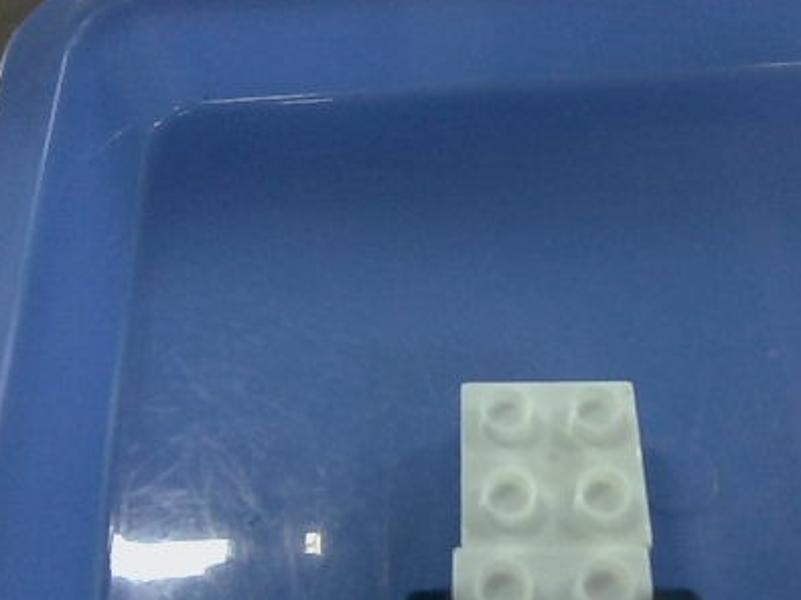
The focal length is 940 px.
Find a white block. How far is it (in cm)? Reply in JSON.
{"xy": [552, 477], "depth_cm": 16.4}
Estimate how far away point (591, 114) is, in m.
0.245
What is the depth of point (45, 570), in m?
0.164
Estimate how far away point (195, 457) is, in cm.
18.8
